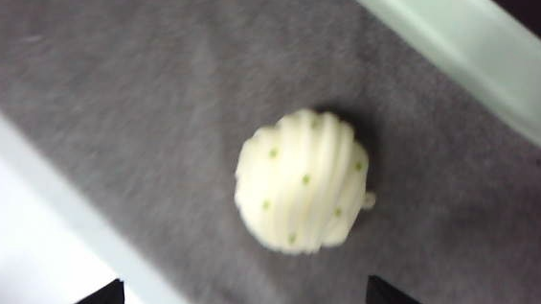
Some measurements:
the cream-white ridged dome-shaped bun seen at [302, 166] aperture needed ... 2 inches
